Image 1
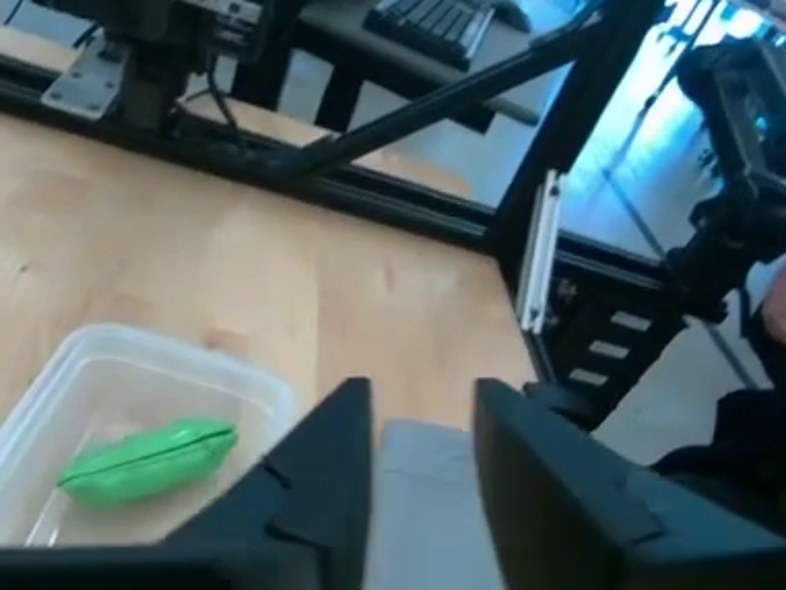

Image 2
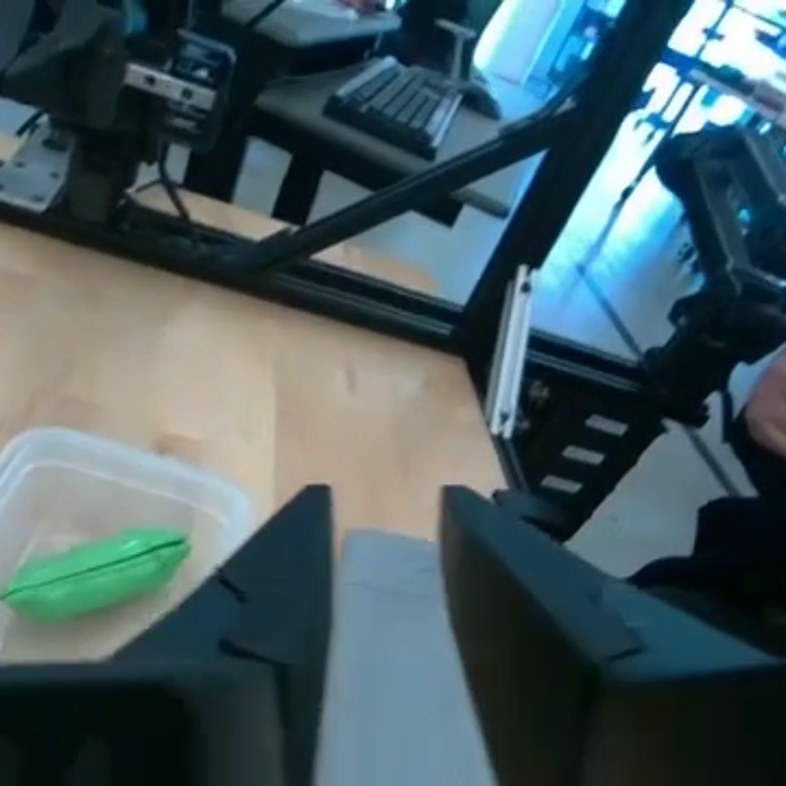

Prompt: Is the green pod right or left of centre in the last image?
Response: left

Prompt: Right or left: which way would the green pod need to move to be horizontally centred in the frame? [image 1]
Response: right

